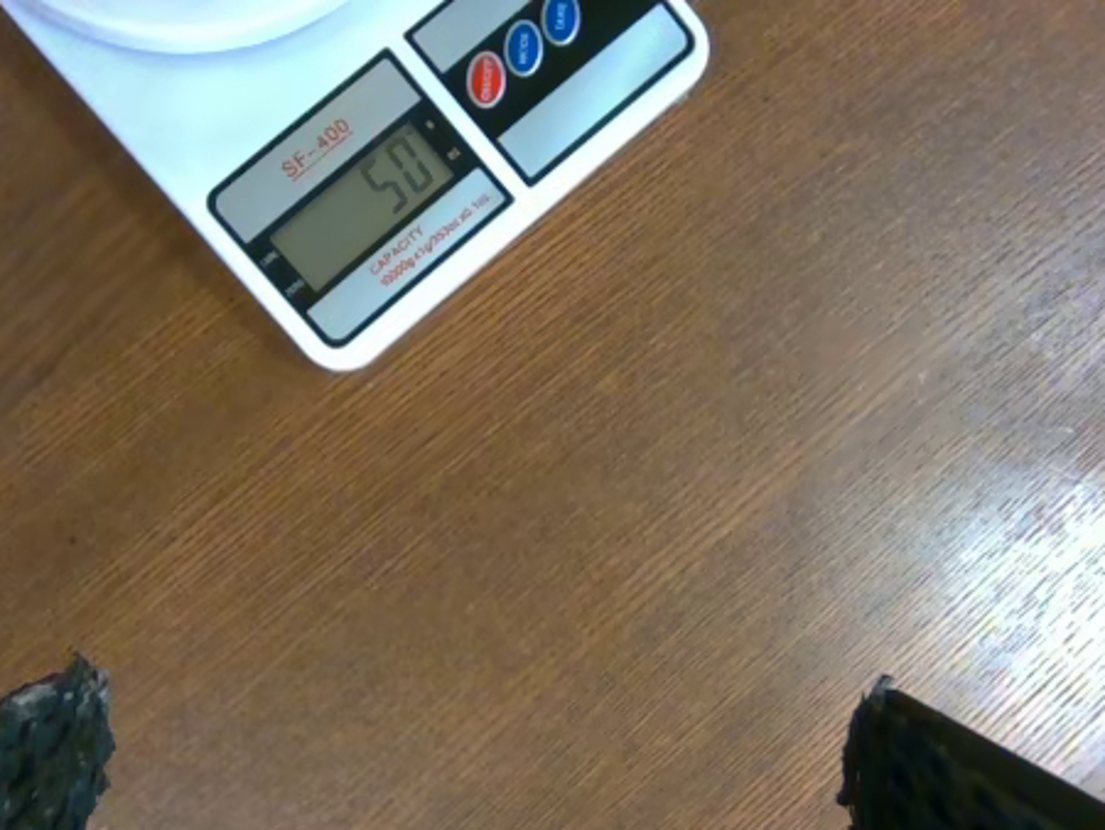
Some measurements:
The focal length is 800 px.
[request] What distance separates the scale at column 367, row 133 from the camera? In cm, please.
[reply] 22.5 centimeters
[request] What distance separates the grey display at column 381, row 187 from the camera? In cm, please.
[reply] 22.7 centimeters
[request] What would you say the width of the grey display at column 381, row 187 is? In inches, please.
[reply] 0.8 inches
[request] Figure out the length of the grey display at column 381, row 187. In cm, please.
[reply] 5.2 centimeters
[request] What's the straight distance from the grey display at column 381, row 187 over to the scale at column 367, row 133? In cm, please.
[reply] 1.5 centimeters
